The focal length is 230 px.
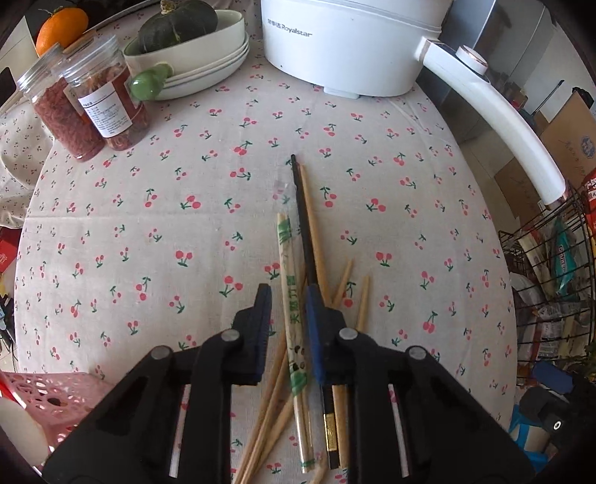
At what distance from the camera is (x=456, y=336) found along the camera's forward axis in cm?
13.8

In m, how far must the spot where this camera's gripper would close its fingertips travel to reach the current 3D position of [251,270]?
0.04

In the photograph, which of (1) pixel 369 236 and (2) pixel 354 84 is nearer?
(1) pixel 369 236

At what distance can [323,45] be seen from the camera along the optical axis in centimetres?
16.4

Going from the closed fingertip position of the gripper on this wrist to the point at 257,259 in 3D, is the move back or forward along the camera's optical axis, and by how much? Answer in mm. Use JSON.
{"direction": "forward", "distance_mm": 26}

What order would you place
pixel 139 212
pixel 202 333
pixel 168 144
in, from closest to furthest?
pixel 202 333, pixel 139 212, pixel 168 144

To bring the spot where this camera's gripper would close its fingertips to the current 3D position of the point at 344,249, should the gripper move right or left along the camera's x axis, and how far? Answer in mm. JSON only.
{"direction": "right", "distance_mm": 41}

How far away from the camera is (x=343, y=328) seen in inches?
3.39

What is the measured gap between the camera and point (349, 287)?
153 mm

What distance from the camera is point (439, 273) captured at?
158 mm

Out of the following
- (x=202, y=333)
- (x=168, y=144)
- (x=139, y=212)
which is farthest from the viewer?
(x=168, y=144)

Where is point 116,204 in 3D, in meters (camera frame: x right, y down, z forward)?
(-0.156, -0.027, 0.164)

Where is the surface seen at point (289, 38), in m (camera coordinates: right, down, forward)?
(0.002, -0.200, 0.170)

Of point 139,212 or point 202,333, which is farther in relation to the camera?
point 139,212

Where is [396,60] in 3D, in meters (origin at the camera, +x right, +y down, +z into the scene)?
(0.111, -0.177, 0.163)

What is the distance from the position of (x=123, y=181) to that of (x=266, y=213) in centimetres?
14.3

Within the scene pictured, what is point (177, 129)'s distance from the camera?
0.642 ft

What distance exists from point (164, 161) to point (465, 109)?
1.954ft

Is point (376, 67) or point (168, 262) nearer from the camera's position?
point (168, 262)

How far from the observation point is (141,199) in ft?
0.55

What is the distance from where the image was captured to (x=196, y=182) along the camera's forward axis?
0.575 ft

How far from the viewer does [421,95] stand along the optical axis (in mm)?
247

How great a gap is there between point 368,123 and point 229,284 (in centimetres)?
20.6

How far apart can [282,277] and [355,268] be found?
0.05 metres

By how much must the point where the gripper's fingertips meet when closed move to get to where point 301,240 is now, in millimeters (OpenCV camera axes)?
(10, -30, 33)

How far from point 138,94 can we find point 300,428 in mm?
283

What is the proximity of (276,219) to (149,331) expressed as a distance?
0.13 m
